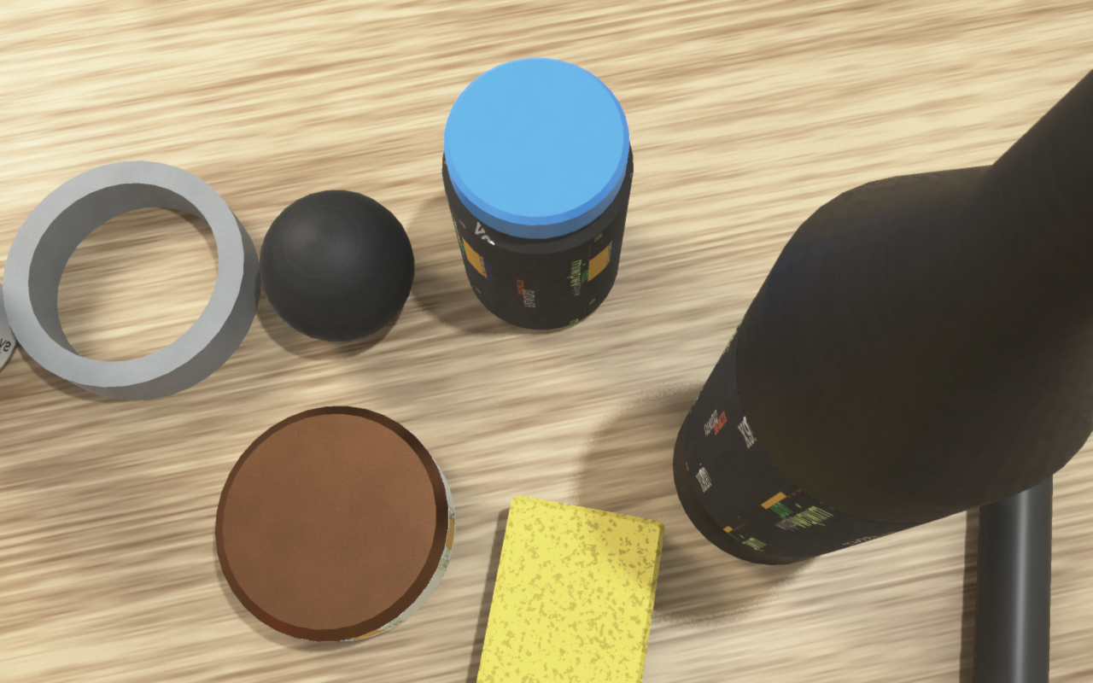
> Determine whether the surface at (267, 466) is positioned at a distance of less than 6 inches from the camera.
no
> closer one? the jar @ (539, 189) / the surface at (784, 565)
jar @ (539, 189)
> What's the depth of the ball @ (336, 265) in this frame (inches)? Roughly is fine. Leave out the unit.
14
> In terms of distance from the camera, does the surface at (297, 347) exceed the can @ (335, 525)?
yes
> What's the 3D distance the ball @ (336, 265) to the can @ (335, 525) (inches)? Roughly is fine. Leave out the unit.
4
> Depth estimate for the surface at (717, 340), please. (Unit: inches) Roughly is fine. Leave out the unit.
16
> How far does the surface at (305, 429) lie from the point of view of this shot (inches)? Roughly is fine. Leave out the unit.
15
